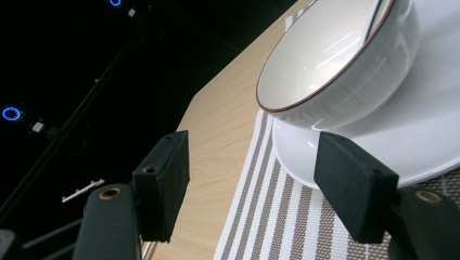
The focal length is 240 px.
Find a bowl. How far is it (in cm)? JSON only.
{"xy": [365, 48], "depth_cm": 11.8}
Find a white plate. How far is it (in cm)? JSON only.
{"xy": [408, 133], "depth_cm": 14.5}
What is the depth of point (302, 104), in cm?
14.0
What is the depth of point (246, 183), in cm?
27.6
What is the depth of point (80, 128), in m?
1.151
